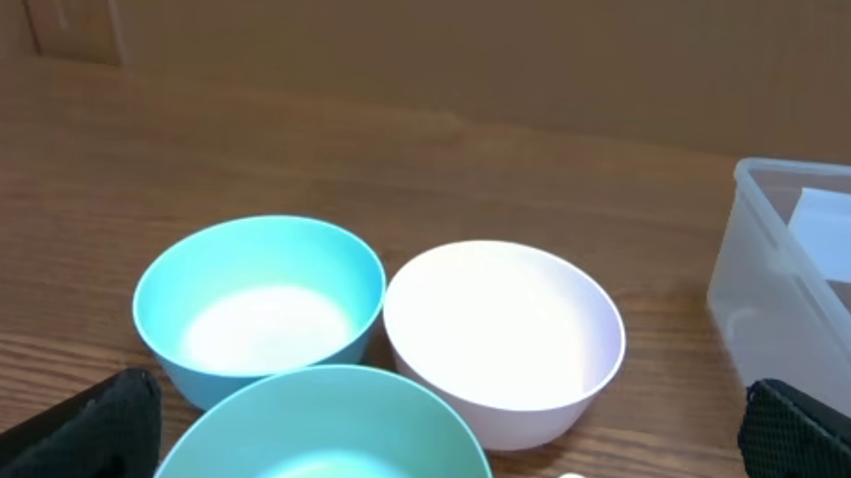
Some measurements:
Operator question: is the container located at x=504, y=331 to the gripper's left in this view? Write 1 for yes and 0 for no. 0
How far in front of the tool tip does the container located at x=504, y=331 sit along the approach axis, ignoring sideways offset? 20.1 centimetres.
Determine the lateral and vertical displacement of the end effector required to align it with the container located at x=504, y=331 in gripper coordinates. Right 2.8 centimetres; down 15.1 centimetres.
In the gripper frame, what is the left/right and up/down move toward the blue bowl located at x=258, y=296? Left 11.6 centimetres; down 13.7 centimetres.
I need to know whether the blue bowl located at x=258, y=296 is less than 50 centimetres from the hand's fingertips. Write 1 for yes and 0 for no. 1
